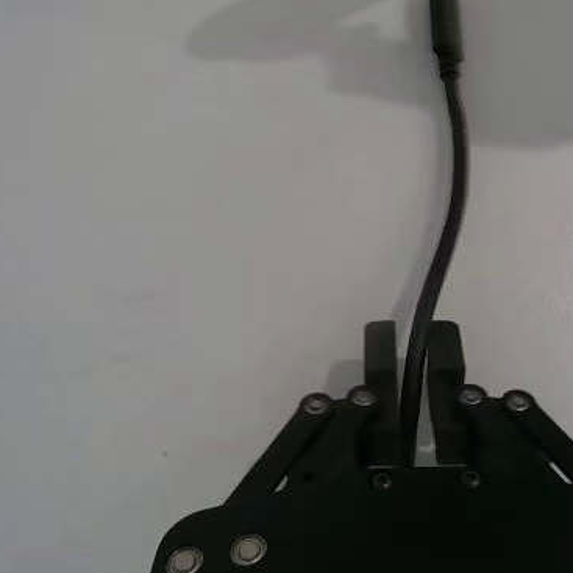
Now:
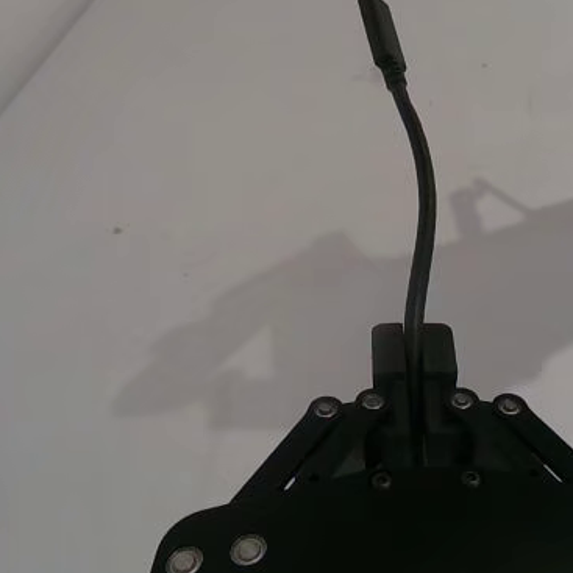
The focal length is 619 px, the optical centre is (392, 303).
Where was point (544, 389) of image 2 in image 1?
[562, 204]
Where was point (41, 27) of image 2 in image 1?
out of view
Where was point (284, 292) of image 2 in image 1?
[202, 36]
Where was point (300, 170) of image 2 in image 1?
out of view
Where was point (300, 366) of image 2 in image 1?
[222, 141]
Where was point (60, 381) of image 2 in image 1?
out of view
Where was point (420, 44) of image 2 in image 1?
out of view
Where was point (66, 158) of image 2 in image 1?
out of view
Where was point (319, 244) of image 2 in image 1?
out of view
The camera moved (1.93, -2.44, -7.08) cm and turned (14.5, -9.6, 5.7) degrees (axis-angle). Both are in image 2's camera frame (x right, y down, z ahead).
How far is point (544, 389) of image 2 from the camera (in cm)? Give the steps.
In image 1: (562, 204)
Lens distortion: small
Without the rotation = (562, 204) rotated by (-14.5, 9.6, -5.7) degrees = (674, 338)
Disparity in x = 674 - 544 = 130 px
Pixels from centre = 674 - 392 = 282 px
Depth = (focal length * move right - pixels from centre * move ahead) / disparity = (619 * 1.93 - 282 * (-7.08)) / 130 = (1194.67 - (-1996.56)) / 130 = 3191.23 / 130 = 24.5 cm
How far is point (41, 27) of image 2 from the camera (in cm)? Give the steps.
In image 1: out of view, so can't triangulate
Depth by eye ~ 50.0 cm
